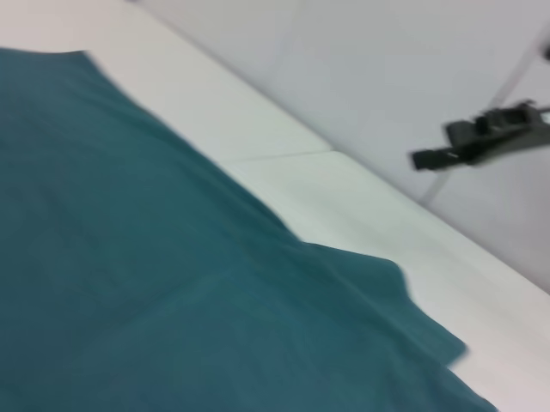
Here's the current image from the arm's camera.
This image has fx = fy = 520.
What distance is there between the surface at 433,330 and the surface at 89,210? It's about 35.1 centimeters.
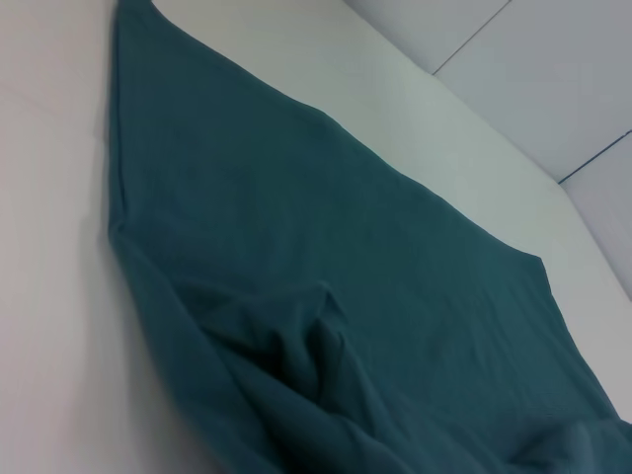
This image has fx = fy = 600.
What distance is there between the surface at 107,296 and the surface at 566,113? It's about 95.5 centimeters.
